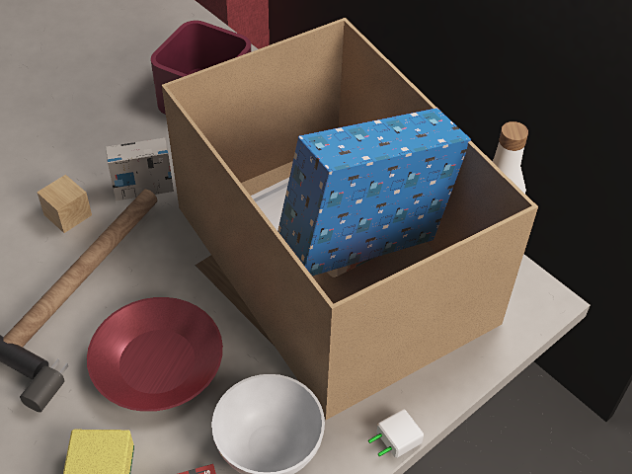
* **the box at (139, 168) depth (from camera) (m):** 1.2
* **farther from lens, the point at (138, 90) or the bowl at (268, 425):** point at (138, 90)
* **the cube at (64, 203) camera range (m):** 1.2
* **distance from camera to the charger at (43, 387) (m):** 1.0
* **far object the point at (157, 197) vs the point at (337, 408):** point at (157, 197)
